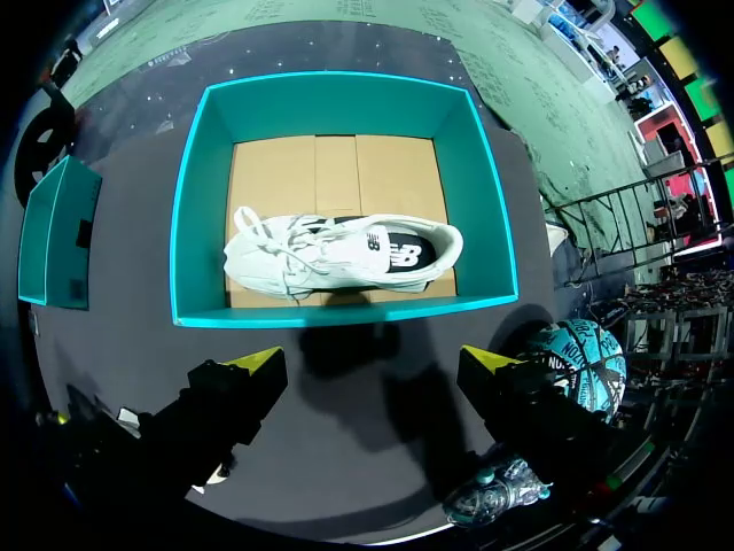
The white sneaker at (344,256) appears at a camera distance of 24.4 cm.
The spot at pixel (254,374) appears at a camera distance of 7.8 cm.
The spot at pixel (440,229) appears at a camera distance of 25.4 cm.
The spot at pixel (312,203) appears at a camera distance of 34.7 cm.
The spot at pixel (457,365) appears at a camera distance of 36.3 cm.
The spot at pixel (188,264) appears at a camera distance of 20.7 cm.
